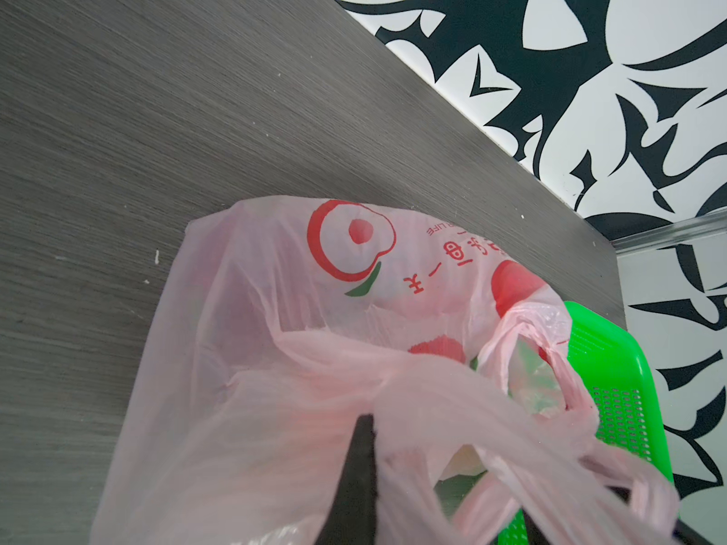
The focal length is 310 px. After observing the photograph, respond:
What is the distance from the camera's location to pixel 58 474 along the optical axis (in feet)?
0.60

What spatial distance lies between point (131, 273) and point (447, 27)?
0.49 m

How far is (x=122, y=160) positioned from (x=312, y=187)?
0.508ft

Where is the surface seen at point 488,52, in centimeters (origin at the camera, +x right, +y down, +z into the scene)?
(19.4, -32.0, 46.0)

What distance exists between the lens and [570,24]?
16.22 inches

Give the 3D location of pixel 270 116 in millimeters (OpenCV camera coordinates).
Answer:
(-94, -149, 308)

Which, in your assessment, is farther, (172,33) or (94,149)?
(172,33)

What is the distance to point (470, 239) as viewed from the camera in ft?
0.75

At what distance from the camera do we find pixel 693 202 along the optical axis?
2.170 feet

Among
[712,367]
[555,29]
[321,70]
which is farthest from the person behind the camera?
[712,367]

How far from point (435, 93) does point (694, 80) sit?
39.5cm

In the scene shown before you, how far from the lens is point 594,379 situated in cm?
47.4

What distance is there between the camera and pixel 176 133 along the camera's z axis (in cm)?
25.6

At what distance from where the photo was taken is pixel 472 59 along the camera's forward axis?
47.0 centimetres

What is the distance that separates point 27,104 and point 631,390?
71.6 cm

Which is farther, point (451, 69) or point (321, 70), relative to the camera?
point (451, 69)

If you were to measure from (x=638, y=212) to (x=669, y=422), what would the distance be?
0.44 m

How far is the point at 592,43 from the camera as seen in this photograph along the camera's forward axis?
0.43 meters

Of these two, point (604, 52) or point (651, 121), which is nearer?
point (604, 52)

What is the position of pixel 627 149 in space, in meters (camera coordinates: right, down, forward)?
(0.510, -0.223, 0.570)

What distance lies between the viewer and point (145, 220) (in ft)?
0.76

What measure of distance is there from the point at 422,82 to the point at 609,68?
29.2 cm

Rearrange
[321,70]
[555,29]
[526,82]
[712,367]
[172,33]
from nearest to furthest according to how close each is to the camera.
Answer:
[172,33], [321,70], [555,29], [526,82], [712,367]
